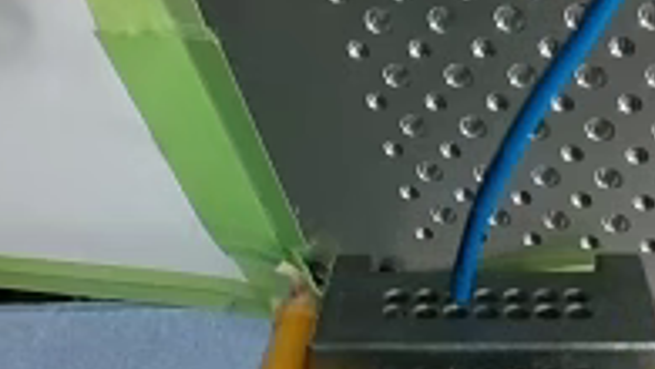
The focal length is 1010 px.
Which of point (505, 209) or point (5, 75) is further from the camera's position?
point (5, 75)

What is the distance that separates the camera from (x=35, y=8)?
35.3cm

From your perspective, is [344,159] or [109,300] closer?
[344,159]

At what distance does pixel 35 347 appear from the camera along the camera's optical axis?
518 mm

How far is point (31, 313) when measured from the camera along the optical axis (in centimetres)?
50.8

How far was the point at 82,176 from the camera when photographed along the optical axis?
418 mm

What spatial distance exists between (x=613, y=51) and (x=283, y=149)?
0.13 metres

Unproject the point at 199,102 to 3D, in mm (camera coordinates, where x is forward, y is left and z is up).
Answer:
(356, 43, 28)

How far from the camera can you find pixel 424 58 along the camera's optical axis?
30.4cm

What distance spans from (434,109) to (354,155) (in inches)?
1.61

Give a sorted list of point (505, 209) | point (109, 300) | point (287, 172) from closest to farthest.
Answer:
point (505, 209) < point (287, 172) < point (109, 300)

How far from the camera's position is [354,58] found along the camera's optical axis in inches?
12.39

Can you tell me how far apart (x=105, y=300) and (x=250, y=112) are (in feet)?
0.60

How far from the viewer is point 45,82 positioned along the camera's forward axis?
381mm

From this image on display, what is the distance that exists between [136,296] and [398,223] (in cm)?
16.6

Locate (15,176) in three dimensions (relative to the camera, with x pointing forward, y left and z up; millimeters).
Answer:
(436, 126, 3)

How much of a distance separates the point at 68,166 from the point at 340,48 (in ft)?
0.49

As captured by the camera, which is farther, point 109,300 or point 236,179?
point 109,300

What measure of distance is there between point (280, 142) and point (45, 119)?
98 mm

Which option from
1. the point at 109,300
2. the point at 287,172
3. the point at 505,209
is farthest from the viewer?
the point at 109,300

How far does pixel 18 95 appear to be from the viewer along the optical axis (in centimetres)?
39.2

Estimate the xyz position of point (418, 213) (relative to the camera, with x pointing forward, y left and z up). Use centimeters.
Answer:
(35.6, -3.2, -1.0)

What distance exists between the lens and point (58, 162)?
0.42m
